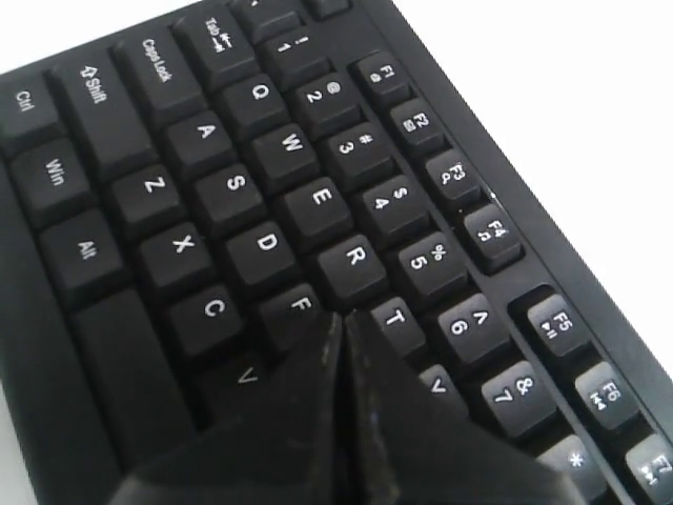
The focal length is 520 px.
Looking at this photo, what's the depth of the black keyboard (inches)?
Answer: around 5.6 in
